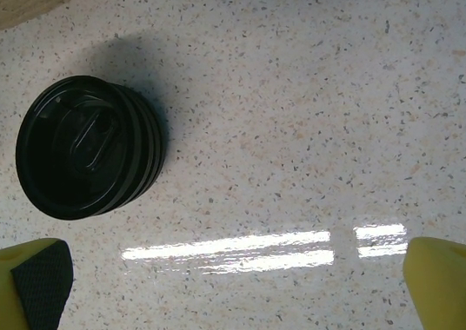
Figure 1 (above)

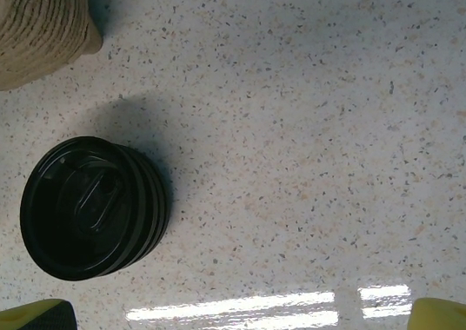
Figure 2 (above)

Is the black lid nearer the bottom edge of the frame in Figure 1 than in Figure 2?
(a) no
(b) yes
(a)
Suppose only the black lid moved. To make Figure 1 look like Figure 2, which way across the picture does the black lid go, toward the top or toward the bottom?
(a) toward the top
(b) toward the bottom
(b)
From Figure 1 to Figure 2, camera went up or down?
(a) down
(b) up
(b)
